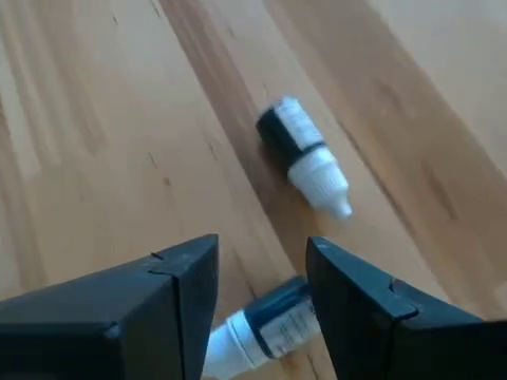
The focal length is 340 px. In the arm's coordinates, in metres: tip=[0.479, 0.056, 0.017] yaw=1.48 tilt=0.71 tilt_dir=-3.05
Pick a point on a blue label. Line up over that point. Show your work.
Blue label: at (273, 319)
Going straight down, the gripper lands at: (270, 260)
Error right in the image ≈ 0.001 m
Error up in the image ≈ -0.021 m
Image right, in the arm's axes = (cos(yaw), sin(yaw)) = (cos(1.48), sin(1.48)) = (0.091, 0.996)
Image up, in the arm's axes = (-sin(yaw), cos(yaw)) = (-0.996, 0.091)
Move = error right × image right + error up × image up = 0.001 × (0.091, 0.996) + (-0.021) × (-0.996, 0.091) = (0.021, -0.001) m
Goal = tip + move = (0.479, 0.056) + (0.021, -0.001) = (0.500, 0.055) m
Length of the move = √(0.021² + (-0.001)²) = 0.021 m
Lined up already (within 0.02 m)? 0.021 ≥ 0.02, so no
